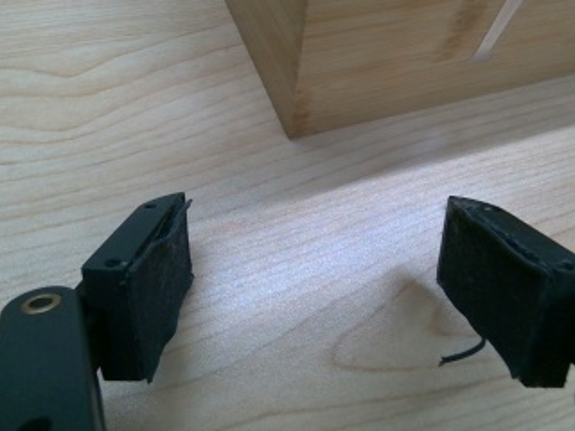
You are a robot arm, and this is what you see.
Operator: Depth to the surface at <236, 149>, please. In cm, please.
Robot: 12.7 centimeters
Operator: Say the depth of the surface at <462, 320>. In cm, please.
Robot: 10.6 centimeters
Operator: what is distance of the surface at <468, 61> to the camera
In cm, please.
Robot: 12.8 centimeters
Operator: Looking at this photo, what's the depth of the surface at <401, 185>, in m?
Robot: 0.125 meters
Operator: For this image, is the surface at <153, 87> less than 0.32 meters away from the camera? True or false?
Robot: True
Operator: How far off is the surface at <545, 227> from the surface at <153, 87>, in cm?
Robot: 13.7 centimeters
